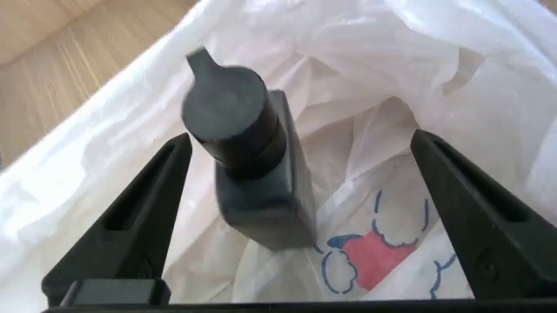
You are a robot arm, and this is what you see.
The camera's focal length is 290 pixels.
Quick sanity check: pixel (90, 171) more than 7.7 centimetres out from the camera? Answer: yes
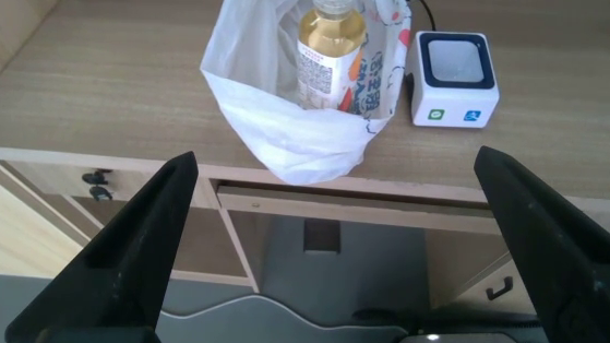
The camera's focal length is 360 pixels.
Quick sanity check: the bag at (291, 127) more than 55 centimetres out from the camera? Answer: no
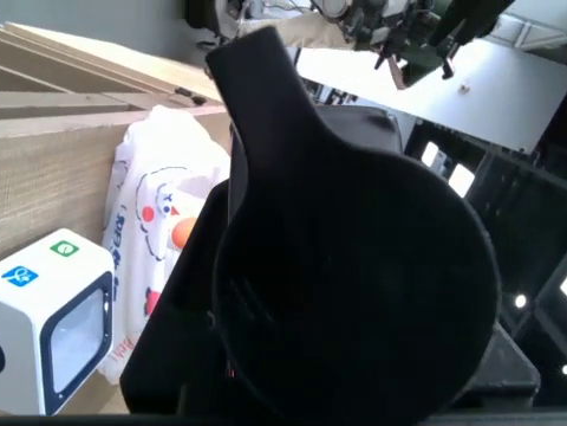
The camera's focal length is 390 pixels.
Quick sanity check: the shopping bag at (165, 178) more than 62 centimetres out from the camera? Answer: no
